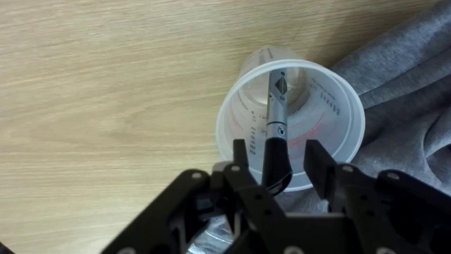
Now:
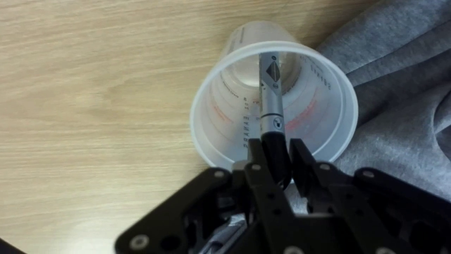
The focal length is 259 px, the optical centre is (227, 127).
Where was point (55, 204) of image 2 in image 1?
[72, 221]
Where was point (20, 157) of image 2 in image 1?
[45, 176]
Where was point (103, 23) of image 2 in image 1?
[129, 58]
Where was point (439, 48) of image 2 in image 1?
[425, 81]
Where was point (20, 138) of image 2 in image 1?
[47, 159]
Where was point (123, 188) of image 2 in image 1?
[137, 207]
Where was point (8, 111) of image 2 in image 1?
[39, 134]
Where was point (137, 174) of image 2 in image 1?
[151, 193]
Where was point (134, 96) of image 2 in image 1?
[152, 121]
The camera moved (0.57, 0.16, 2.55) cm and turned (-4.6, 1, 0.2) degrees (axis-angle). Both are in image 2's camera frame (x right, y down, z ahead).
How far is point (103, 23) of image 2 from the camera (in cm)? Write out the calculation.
Match in image 1: (129, 58)
Lens distortion: small
With the camera's turn undone = (129, 58) rotated by (4.6, -1, -0.2) degrees = (121, 35)
Disparity in x = 121 − 103 = 18 px
Pixels from centre = 121 − 227 = -106 px
Depth = (focal length × move right − pixels from centre × move ahead) / disparity = (259 × 0.57 − (-106) × 2.55) / 18 = (147.63 − (-270.3)) / 18 = 417.93 / 18 = 23.2 cm
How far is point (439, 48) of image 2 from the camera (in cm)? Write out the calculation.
Match in image 1: (425, 81)
Lens distortion: small
With the camera's turn undone = (425, 81) rotated by (4.6, -1, -0.2) degrees = (421, 59)
Disparity in x = 421 − 439 = -18 px
Pixels from centre = 421 − 227 = 194 px
Depth = (focal length × move right − pixels from centre × move ahead) / disparity = (259 × 0.57 − 194 × 2.55) / (-18) = (147.63 − 494.7) / (-18) = -347.07 / (-18) = 19.3 cm
